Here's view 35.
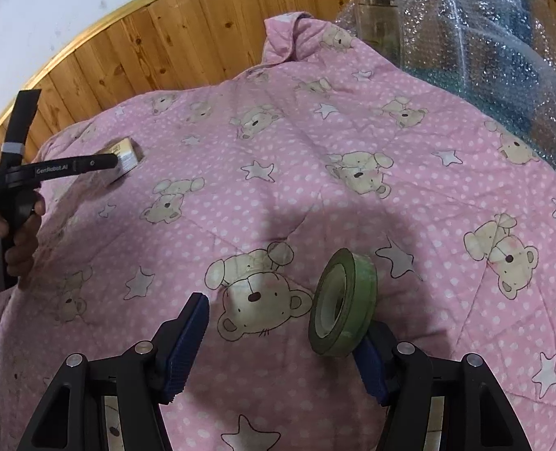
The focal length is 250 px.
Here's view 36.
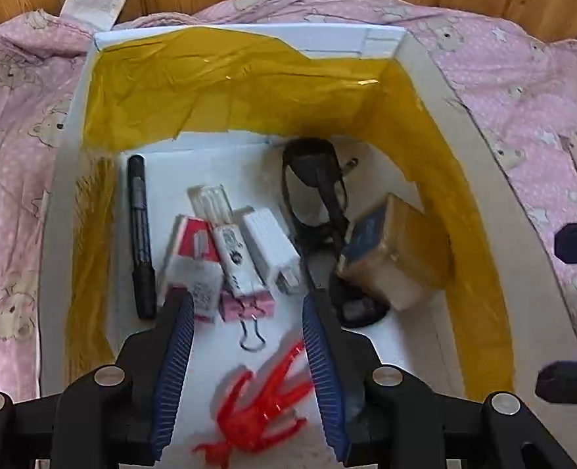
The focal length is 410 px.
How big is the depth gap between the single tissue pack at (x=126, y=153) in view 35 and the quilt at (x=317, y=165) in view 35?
0.094 m

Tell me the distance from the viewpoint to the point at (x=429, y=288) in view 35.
0.116 m

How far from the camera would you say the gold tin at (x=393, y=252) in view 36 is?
0.221 m

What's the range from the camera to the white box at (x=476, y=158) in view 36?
0.209 m

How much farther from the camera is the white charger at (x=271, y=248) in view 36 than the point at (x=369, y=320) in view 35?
0.176 m

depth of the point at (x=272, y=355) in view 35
0.114 m

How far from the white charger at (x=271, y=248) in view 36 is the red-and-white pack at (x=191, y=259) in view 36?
0.053 m

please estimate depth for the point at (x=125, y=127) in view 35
0.369 m

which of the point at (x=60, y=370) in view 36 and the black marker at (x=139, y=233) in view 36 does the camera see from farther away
The black marker at (x=139, y=233) in view 36

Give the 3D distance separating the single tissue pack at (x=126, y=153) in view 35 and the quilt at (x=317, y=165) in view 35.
0.245 m

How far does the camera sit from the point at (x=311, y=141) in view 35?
0.212 m

